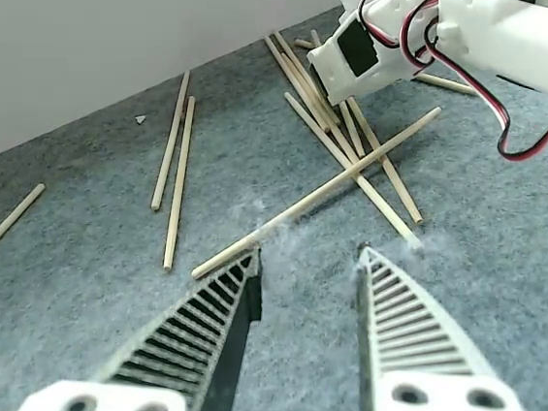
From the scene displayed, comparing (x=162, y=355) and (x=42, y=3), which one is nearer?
(x=162, y=355)

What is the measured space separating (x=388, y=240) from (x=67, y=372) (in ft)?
0.658

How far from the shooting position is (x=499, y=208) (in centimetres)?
26.7

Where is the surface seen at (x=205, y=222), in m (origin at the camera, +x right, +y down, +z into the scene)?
(-0.050, 0.012, 0.322)

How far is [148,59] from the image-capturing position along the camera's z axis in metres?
0.468

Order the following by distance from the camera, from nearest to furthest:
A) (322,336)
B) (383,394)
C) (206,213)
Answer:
(383,394)
(322,336)
(206,213)

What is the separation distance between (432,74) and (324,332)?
24.8 cm

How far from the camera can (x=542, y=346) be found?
208mm

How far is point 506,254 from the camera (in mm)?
246

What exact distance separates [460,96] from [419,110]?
36mm

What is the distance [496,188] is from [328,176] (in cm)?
11.3

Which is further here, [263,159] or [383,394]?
[263,159]

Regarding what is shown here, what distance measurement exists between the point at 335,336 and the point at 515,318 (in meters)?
0.090

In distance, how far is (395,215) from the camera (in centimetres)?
27.6

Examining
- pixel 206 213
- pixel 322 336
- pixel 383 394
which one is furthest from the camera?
pixel 206 213

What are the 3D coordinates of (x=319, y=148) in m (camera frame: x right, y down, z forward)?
(0.037, -0.046, 0.354)

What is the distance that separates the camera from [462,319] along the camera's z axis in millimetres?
225

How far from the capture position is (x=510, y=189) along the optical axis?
0.276 metres

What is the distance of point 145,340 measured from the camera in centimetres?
9.6

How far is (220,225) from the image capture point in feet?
1.044

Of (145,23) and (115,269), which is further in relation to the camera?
(145,23)

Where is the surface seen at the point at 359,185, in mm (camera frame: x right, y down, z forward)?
(59, -14, 303)
